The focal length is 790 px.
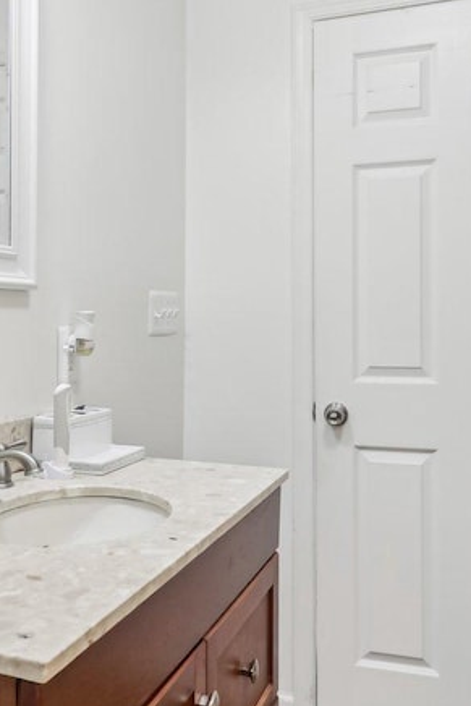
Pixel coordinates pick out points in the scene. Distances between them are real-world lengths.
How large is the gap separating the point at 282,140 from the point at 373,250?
1.42 ft

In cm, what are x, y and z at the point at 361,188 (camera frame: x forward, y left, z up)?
(228, -36, 48)

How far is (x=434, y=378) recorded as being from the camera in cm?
224

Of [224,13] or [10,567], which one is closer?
[10,567]

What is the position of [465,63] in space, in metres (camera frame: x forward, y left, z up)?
(2.17, -0.63, 0.80)

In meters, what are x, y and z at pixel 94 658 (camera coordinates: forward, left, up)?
(0.81, 0.14, -0.30)

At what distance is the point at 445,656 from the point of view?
2.27 metres

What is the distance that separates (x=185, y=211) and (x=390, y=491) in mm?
1035

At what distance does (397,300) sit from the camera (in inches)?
89.0

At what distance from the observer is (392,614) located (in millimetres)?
2304

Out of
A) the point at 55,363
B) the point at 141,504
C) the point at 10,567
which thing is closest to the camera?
the point at 10,567

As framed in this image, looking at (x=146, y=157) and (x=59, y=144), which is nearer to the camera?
(x=59, y=144)

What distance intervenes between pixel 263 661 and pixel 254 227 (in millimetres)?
1307

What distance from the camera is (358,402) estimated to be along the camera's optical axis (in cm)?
231

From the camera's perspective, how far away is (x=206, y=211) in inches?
96.4

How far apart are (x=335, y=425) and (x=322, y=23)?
3.86ft

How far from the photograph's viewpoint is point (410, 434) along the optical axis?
2.27m

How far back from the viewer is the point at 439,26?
2186mm

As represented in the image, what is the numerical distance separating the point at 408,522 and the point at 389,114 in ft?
3.77

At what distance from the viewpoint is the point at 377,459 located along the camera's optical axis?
2.30 meters

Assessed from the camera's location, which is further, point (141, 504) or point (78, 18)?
point (78, 18)

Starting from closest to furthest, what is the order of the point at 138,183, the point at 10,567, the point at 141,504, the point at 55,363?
1. the point at 10,567
2. the point at 141,504
3. the point at 55,363
4. the point at 138,183

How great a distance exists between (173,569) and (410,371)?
1.43m
